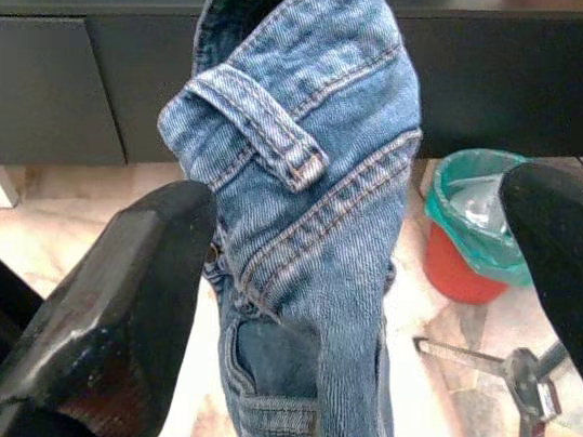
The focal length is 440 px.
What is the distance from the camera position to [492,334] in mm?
845

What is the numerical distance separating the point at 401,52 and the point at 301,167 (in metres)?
0.06

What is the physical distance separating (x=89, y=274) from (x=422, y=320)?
2.821ft

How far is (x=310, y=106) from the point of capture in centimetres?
14.4

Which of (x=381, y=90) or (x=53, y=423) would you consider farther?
(x=381, y=90)

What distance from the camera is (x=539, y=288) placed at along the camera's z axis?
9.2cm

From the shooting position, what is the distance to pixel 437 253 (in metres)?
0.81

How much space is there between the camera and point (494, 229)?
75.9 centimetres

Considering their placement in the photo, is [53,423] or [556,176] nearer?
[53,423]

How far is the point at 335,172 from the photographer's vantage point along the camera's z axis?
143mm

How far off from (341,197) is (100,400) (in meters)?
0.10

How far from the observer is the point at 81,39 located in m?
0.66

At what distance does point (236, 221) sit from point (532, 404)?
19.46 inches

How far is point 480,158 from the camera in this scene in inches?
32.40

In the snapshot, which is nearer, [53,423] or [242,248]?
[53,423]

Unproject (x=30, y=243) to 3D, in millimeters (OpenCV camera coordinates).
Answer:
(-553, 53, 926)

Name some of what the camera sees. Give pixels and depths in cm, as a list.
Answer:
- jeans [310, 159]: 14.1 cm

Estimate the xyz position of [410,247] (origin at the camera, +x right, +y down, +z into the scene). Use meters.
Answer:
(0.263, 0.062, 0.963)
